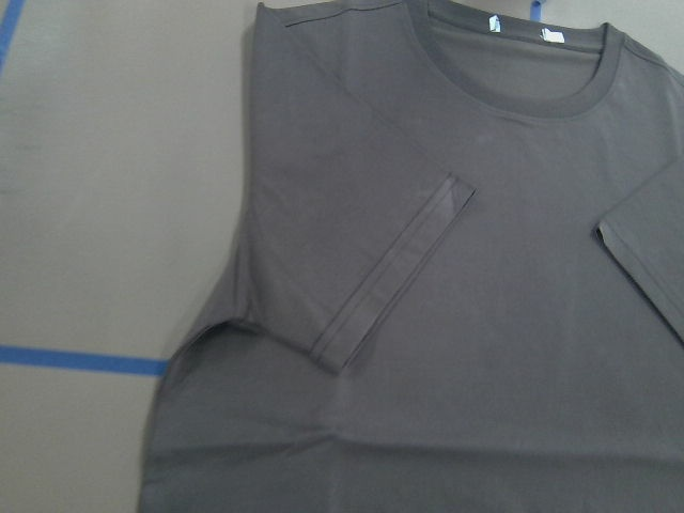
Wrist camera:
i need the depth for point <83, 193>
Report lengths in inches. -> Approx. 12.5 inches
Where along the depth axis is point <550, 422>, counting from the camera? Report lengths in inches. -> Approx. 12.9 inches
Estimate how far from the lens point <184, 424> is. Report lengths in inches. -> Approx. 11.3 inches
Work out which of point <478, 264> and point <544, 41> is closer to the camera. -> Point <478, 264>
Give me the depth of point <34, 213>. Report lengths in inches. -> Approx. 12.1 inches
